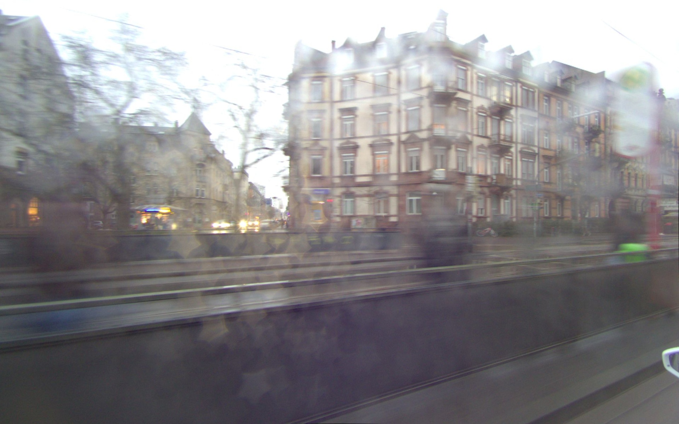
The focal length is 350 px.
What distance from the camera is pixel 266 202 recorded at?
36936 millimetres

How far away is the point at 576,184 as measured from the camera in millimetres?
35192

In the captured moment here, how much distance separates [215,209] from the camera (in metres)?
72.1

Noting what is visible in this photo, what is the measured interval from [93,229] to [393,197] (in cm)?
3128

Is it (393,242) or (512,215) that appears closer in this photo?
(393,242)

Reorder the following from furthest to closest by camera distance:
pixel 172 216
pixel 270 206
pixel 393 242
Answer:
pixel 172 216 → pixel 270 206 → pixel 393 242

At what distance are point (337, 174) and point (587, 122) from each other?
29.2m

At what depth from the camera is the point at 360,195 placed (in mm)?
33641

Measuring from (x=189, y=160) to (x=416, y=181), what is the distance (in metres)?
47.1

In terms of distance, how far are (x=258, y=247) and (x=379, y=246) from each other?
5.02 meters

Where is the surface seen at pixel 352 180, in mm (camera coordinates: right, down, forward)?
(1036, -3167, 33831)

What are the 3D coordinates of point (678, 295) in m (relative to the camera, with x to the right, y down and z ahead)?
(5.24, 1.22, 5.42)

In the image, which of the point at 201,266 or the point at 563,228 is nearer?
the point at 201,266

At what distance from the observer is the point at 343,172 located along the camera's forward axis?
34.4 metres

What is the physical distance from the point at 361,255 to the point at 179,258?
5.77m

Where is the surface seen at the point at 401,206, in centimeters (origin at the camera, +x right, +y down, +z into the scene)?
(550, -71, 3195)

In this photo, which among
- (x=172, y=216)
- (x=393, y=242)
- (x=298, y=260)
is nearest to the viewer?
(x=298, y=260)

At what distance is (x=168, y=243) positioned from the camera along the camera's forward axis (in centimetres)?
1048

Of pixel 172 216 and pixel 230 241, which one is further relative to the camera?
pixel 172 216

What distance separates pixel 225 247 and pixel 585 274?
9841 mm

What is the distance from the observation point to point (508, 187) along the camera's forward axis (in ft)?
111

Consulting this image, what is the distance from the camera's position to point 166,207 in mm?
44723

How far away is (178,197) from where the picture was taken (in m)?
62.1
